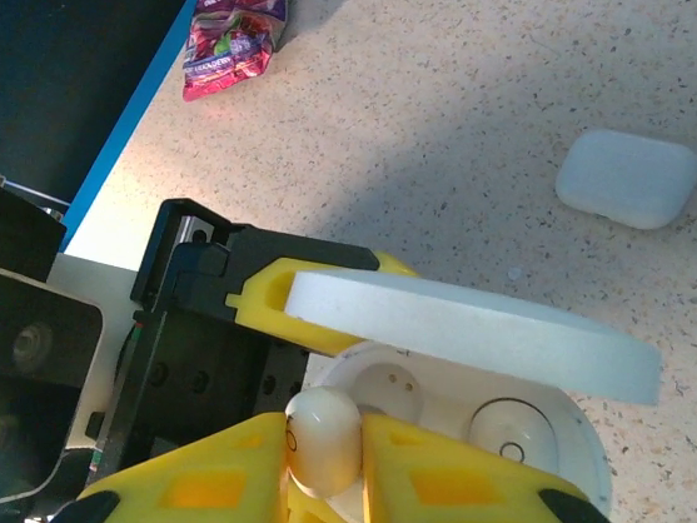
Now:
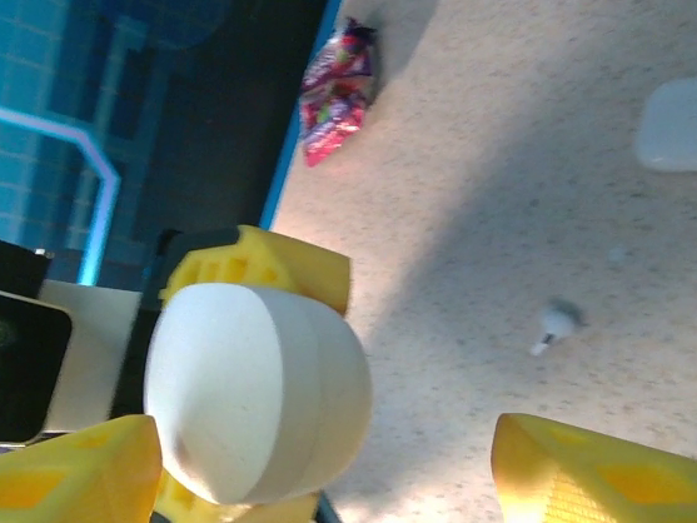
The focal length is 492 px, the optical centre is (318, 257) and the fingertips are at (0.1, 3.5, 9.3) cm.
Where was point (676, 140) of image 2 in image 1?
[596, 185]
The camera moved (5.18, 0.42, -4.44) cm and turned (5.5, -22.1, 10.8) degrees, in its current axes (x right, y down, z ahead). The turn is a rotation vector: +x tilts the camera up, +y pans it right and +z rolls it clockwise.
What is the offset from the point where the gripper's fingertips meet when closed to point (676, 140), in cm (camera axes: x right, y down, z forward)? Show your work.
Same point in image 1: (596, 185)
Lens distortion: small
With the camera's turn undone = (596, 185) rotated by (-5.5, 22.1, -10.8) degrees = (902, 124)
Shift in x = 902 - 676 = 226 px
Pixels from centre = 902 - 318 = 584 px
Depth = (focal length × move right - pixels from centre × move ahead) / shift = (492 × 5.18 - 584 × (-4.44)) / 226 = (2548.56 - (-2592.96)) / 226 = 5141.52 / 226 = 22.8 cm
Right of the camera ≈ 16.9 cm
Down from the camera ≈ -5.5 cm
Offset = (right, down, depth) - fingertips = (16.9, -5.5, 22.8) - (0.1, 3.5, 9.3) = (16.8, -9.0, 13.5) cm
Between the fingers? no
